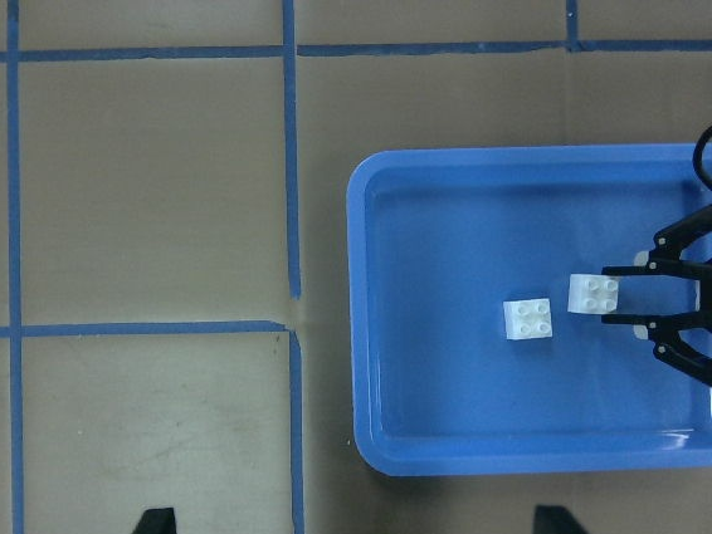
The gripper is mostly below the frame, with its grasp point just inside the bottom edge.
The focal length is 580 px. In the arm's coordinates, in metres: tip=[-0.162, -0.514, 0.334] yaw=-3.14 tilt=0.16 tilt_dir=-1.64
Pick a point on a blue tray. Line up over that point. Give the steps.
Blue tray: at (458, 231)
Going straight down, the gripper lands at: (326, 391)
Error right in the picture ≈ 0.115 m
Error up in the picture ≈ 0.135 m
Picture right, in the arm's axes = (cos(yaw), sin(yaw)) = (cos(-3.14), sin(-3.14)) = (-1.000, -0.002)
Picture up, in the arm's axes = (-sin(yaw), cos(yaw)) = (0.002, -1.000)
Move = error right × picture right + error up × picture up = 0.115 × (-1.000, -0.002) + 0.135 × (0.002, -1.000) = (-0.115, -0.135) m
Target = tip + move = (-0.162, -0.514) + (-0.115, -0.135) = (-0.277, -0.649) m
Distance to move = √((-0.115)² + (-0.135)²) = 0.177 m
Lined up before moving (within 0.02 m)? 0.177 ≥ 0.02, so no
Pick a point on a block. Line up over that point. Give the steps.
Block: at (528, 321)
Going straight down, the gripper lands at: (326, 391)
Error right in the picture ≈ 0.166 m
Error up in the picture ≈ 0.057 m
Picture right, in the arm's axes = (cos(yaw), sin(yaw)) = (cos(-3.14), sin(-3.14)) = (-1.000, -0.002)
Picture up, in the arm's axes = (-sin(yaw), cos(yaw)) = (0.002, -1.000)
Move = error right × picture right + error up × picture up = 0.166 × (-1.000, -0.002) + 0.057 × (0.002, -1.000) = (-0.166, -0.057) m
Target = tip + move = (-0.162, -0.514) + (-0.166, -0.057) = (-0.328, -0.571) m
Distance to move = √((-0.166)² + (-0.057)²) = 0.176 m
Lined up before moving (within 0.02 m)? 0.176 ≥ 0.02, so no
